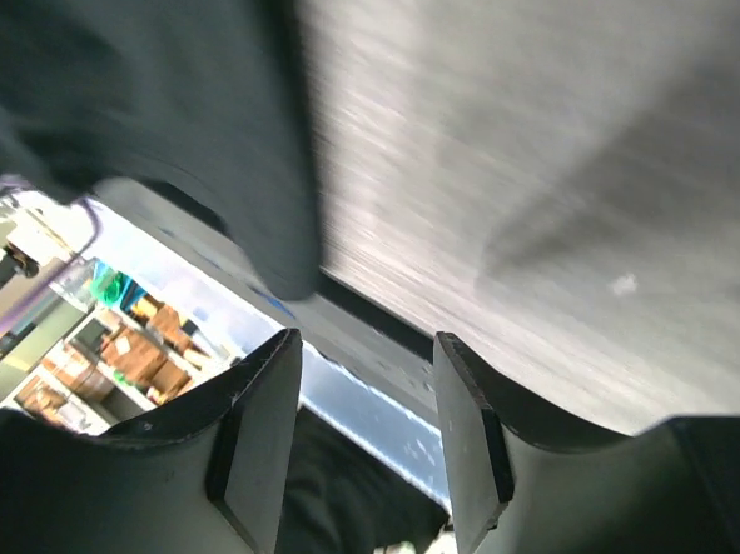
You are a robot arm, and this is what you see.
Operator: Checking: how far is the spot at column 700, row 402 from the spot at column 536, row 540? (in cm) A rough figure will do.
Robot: roughly 10 centimetres
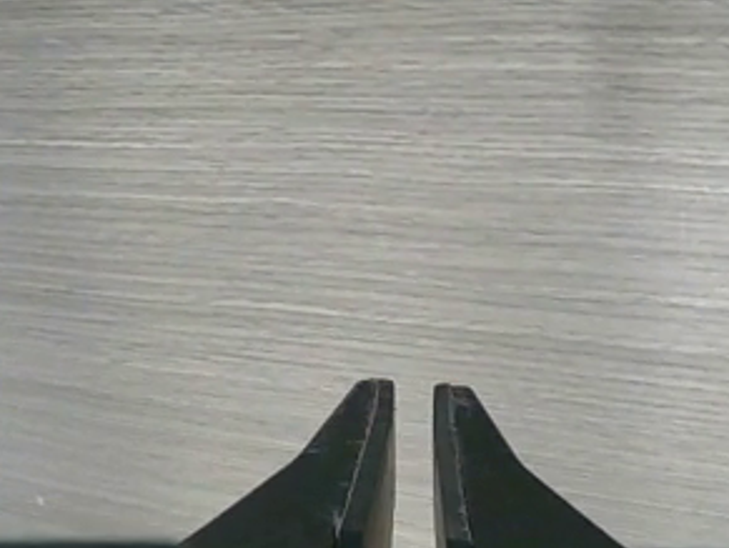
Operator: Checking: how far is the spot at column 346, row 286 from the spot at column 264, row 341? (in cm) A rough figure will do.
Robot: roughly 4 centimetres
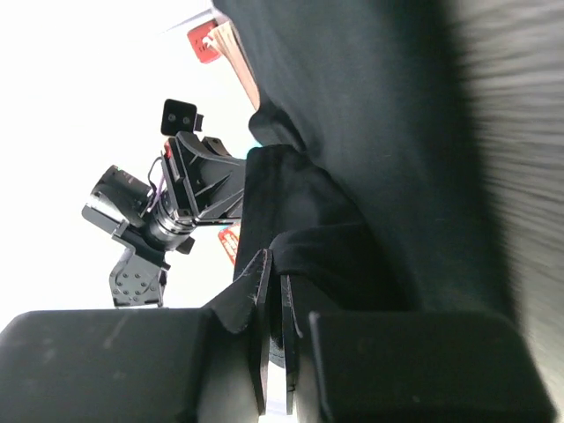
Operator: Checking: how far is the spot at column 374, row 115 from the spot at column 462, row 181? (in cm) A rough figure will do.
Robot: roughly 3 centimetres
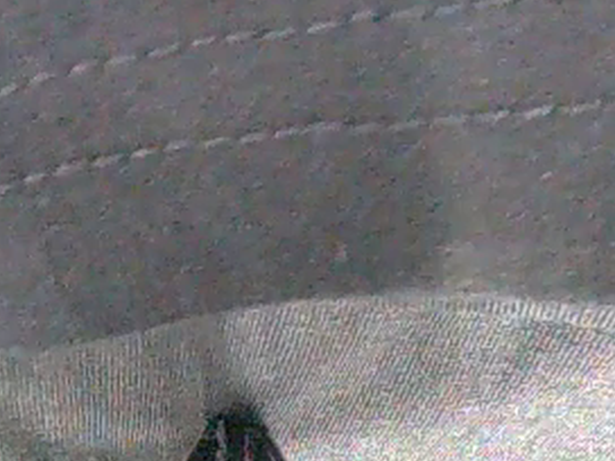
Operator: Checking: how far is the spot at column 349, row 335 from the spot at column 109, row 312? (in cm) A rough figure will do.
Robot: roughly 4 centimetres
